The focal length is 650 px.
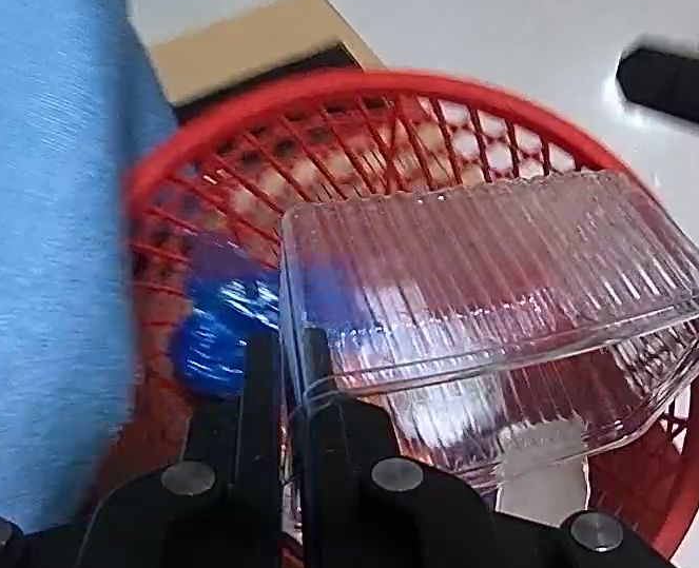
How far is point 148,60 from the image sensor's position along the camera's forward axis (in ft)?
0.908

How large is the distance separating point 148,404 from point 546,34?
108.0 centimetres

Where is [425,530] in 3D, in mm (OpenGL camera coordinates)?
(10, -30, -74)

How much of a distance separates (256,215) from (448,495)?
228 mm

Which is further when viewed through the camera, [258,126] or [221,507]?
[258,126]

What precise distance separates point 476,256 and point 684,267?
0.155ft

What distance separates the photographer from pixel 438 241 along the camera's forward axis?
0.453ft

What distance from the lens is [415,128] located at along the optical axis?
283mm

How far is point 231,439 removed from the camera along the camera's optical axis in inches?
3.64

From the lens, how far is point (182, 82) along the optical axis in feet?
1.375

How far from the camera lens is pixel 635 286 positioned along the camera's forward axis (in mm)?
125

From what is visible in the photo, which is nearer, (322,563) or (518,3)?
(322,563)

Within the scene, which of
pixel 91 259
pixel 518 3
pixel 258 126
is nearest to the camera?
pixel 91 259

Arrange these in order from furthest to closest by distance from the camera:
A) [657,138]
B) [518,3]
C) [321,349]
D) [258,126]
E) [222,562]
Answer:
[518,3] → [657,138] → [258,126] → [321,349] → [222,562]

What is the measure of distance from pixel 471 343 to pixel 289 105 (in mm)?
173

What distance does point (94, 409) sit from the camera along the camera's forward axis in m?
0.153

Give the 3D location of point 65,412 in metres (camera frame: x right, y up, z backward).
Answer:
(-0.070, -0.035, -0.150)

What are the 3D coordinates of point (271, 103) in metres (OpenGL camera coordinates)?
(-0.031, 0.073, -0.254)

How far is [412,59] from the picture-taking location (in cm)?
104.7

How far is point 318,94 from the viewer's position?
10.30 inches

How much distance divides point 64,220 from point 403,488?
13.7cm

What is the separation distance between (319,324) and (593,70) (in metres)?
1.103

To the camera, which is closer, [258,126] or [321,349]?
[321,349]
